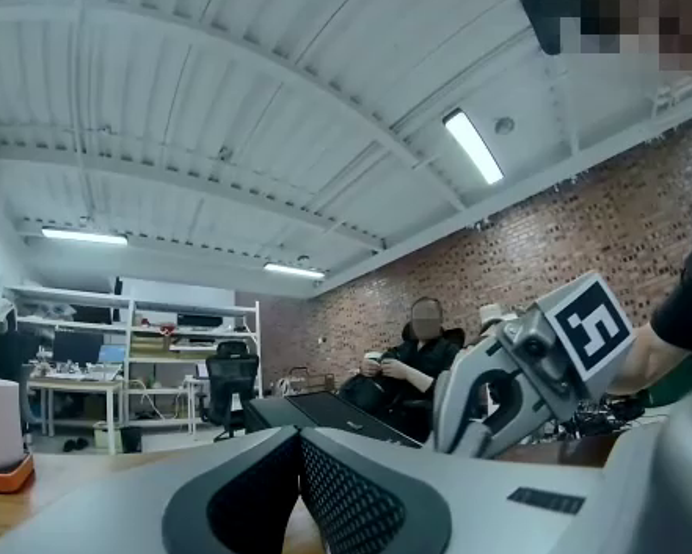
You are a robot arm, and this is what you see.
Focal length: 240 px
Prompt: Would the spot at pixel [233, 391] be farther from the viewpoint than the spot at pixel [444, 275]? Yes or no?
Response: No

Prompt: For the spot at pixel [195, 320] and the spot at pixel [437, 146], whose distance to the camera is larger?
Response: The spot at pixel [195, 320]

Prompt: Tell me the distance from the viewpoint to the spot at pixel [454, 278]. Report lengths in metres.
Response: About 3.42 metres

Prompt: How far back from the lens is the spot at pixel [316, 314], in metres?
Response: About 5.22 metres

Prompt: what depth is the spot at pixel [309, 187] at
Report lengths in metres.
Response: About 2.86 metres

Prompt: Q: distance between the spot at pixel [444, 275] and the spot at pixel [309, 187], in metres?
Response: About 2.29 metres

